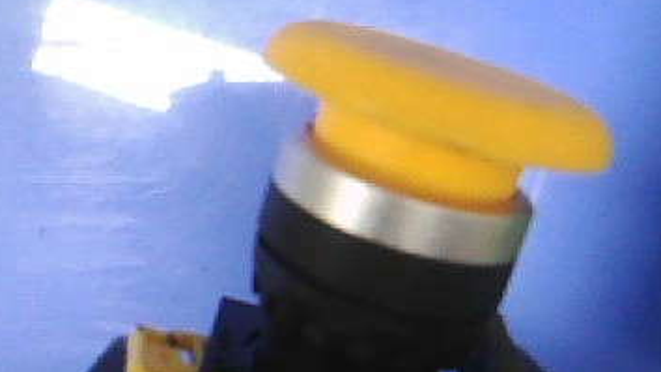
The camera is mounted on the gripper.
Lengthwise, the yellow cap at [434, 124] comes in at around 3 cm.
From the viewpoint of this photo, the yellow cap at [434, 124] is 10 cm away.
